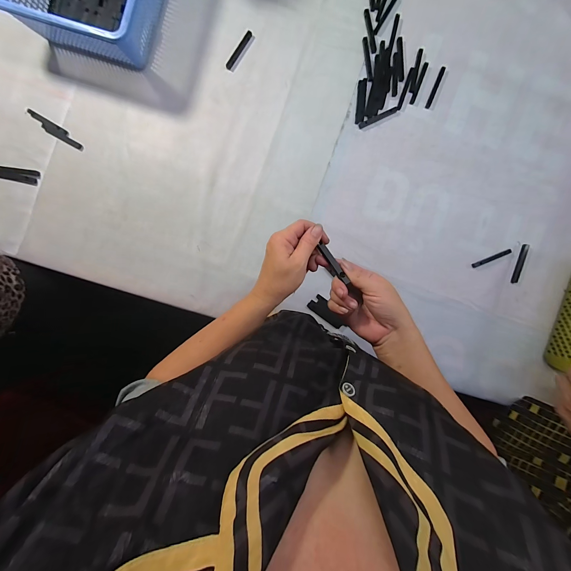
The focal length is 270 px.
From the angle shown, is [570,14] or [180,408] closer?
[180,408]

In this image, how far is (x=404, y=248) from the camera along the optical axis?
0.52 m

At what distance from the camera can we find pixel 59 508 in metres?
0.16

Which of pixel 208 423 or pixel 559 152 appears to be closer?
pixel 208 423

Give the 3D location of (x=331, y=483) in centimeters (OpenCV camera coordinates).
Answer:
(3.4, 14.8, 20.3)

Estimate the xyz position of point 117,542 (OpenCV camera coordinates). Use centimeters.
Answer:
(-9.2, 14.1, 14.9)

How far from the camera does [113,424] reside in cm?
18.6

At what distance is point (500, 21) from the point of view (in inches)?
19.94

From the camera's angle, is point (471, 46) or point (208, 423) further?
point (471, 46)

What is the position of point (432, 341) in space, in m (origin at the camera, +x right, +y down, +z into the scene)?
(0.292, 0.111, 0.537)

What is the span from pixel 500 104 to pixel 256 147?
0.47 m

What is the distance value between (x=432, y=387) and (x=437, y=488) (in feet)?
0.47

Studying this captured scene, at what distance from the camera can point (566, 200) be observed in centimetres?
52.3

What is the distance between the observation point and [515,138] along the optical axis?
51.9cm

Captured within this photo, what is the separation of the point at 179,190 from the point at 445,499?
0.56m

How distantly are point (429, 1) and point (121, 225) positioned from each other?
724 millimetres

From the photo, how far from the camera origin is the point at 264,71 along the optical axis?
0.51 metres

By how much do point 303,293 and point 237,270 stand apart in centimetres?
13.4

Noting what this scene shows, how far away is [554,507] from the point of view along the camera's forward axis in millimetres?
379

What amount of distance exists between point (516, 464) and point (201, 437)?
545 mm

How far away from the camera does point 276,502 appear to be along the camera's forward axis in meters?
0.16
